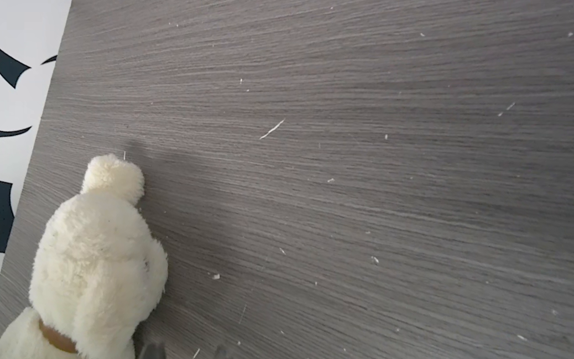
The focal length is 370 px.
Is it the surface at x=573, y=78 or the surface at x=215, y=312 that's farther from the camera? Answer in JSON.
=> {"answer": "surface at x=215, y=312"}
Does the surface at x=510, y=180 appear deeper in the image than the surface at x=218, y=56? Answer in JSON.
=> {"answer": false}
How far does the surface at x=516, y=72 lie from the point of view of this shot, in inches? No need to be exact. Answer in JSON.
=> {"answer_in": 9}
